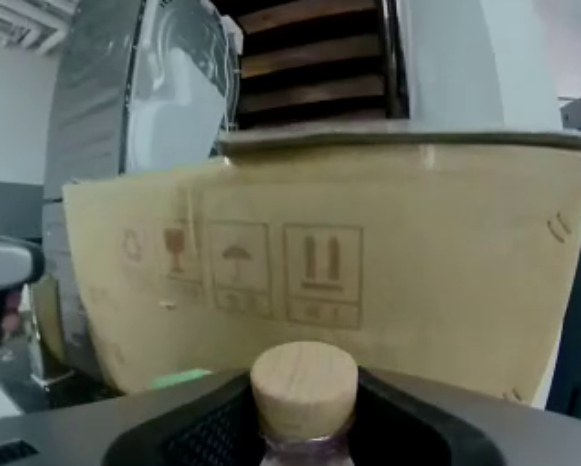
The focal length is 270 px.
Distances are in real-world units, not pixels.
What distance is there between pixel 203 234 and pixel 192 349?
113 millimetres

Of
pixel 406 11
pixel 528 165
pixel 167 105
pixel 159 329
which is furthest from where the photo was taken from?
pixel 406 11

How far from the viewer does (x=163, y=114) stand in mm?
714

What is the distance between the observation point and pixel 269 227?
18.0 centimetres

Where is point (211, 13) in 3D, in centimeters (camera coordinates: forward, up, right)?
(91.1, 86.4, -33.3)

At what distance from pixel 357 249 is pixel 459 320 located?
3.01 inches

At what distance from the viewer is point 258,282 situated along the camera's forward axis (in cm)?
19.2

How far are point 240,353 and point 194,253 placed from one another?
0.088 m

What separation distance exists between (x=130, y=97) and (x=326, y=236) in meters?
0.777

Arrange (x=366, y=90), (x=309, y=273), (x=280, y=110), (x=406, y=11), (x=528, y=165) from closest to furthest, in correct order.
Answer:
(x=528, y=165) < (x=309, y=273) < (x=406, y=11) < (x=366, y=90) < (x=280, y=110)

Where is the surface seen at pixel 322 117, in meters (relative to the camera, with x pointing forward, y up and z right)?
(2.060, 0.908, 0.242)

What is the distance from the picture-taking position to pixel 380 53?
144.6 centimetres

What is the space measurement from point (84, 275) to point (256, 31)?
5.629 ft

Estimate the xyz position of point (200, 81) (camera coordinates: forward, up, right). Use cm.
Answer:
(84.5, 50.6, -31.1)

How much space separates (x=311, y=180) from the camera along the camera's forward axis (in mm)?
163

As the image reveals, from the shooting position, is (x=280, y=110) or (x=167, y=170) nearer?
(x=167, y=170)

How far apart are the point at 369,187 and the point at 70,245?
389 millimetres

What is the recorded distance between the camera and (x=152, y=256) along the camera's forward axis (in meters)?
0.237

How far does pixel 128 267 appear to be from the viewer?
0.259 meters

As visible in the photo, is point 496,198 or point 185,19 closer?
point 496,198

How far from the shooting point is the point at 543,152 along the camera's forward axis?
109 mm

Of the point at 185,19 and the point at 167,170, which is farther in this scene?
the point at 185,19

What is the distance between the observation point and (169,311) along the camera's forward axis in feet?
0.792
